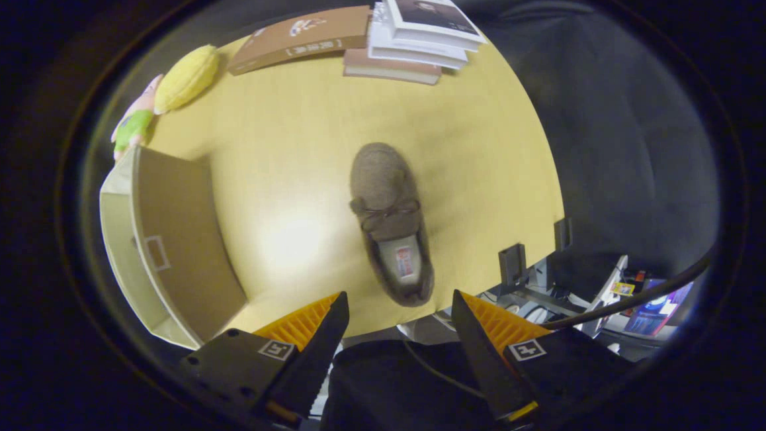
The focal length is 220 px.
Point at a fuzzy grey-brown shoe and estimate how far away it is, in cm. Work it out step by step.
Location: (383, 191)
Endpoints: (363, 232), (422, 217)
Span in pixels = sqrt((422 - 363)**2 + (232 - 217)**2) = 61 px
Real span ~ 7.1 cm
Distance = focal length * real span / span in pixels = 220 * 7.1 / 61 = 25.6 cm
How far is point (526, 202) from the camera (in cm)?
38.7
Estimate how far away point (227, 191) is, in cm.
24.9
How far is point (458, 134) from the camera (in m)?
0.343
